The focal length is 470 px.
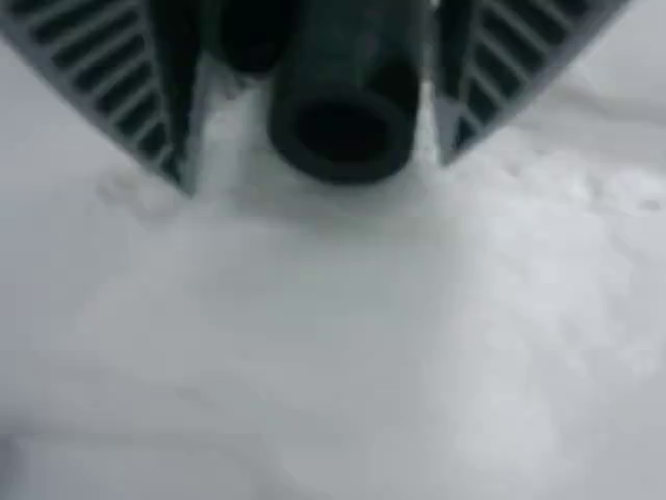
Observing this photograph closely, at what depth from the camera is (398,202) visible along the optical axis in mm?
116

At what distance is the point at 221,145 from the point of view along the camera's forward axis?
11.1 centimetres

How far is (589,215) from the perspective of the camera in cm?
11.5

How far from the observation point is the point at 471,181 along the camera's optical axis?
4.41 inches

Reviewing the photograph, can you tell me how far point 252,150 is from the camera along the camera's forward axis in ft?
0.364

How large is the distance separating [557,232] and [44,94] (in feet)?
0.412

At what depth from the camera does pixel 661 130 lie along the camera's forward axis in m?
0.104

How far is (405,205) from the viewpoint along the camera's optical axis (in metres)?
0.117

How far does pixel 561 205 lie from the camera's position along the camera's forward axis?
114 mm

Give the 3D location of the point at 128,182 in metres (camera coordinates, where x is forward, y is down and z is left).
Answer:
(0.118, -0.015, 0.049)

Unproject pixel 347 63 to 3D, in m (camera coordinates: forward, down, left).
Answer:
(0.095, -0.036, -0.004)

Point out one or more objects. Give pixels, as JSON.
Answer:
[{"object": "sleeve", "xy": [343, 116]}]
